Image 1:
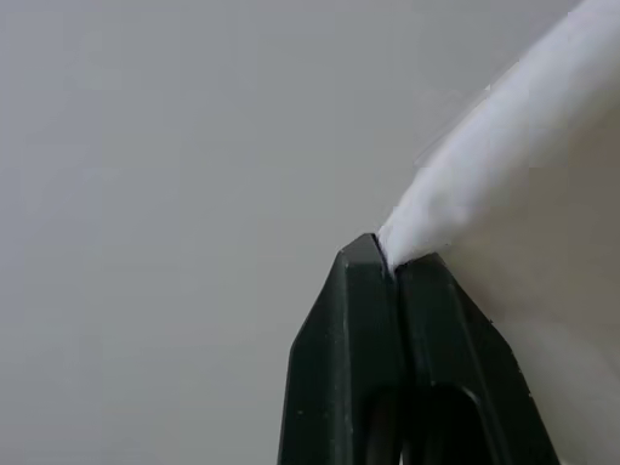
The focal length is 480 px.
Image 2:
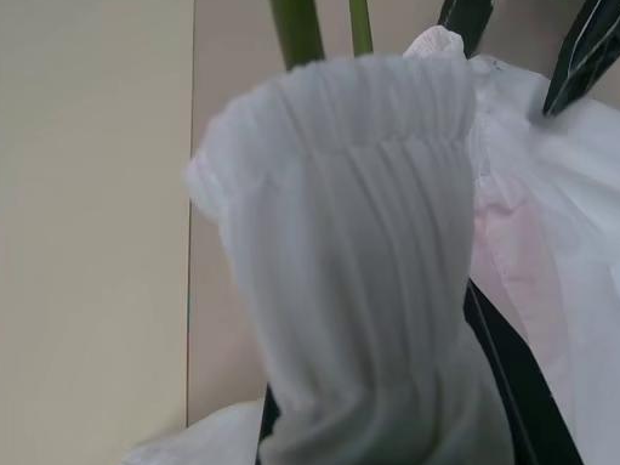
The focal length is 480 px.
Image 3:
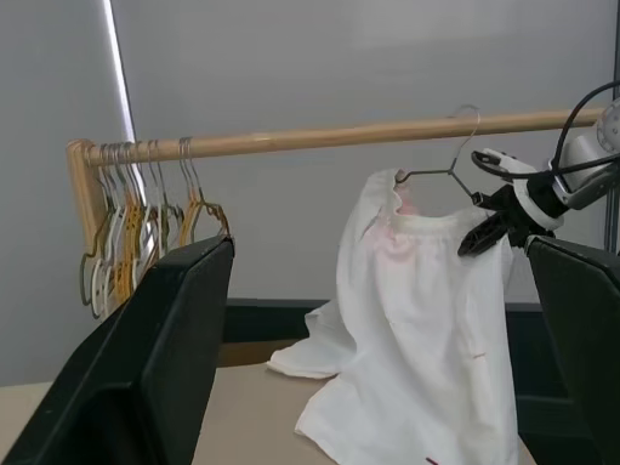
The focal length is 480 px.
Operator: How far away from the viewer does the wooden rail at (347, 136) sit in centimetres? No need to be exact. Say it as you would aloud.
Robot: Sixty-six centimetres
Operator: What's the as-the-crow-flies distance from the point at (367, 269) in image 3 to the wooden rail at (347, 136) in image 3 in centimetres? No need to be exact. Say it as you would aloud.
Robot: Eighteen centimetres
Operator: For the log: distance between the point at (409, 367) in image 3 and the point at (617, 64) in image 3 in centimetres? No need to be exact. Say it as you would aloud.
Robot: Ninety-seven centimetres
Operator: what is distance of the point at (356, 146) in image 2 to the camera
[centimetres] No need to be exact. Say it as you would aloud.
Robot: Seven centimetres
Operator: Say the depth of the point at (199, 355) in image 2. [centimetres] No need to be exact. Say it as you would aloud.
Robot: Twenty-seven centimetres
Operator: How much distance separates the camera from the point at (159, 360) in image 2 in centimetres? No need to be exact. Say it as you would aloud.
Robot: Twenty-nine centimetres
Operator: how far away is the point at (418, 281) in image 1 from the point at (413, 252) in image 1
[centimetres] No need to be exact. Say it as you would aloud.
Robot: One centimetre
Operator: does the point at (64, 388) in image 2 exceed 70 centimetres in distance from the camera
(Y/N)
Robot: N
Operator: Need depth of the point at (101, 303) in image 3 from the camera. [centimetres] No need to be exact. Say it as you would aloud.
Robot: Sixty centimetres
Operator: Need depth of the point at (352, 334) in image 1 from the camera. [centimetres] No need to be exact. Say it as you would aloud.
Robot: Seven centimetres
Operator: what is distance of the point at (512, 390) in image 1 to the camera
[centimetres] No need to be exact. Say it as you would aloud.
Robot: Six centimetres
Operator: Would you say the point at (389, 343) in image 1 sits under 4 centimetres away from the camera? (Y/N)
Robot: N
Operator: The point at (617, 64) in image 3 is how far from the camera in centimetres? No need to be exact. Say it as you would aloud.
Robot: One hundred nine centimetres
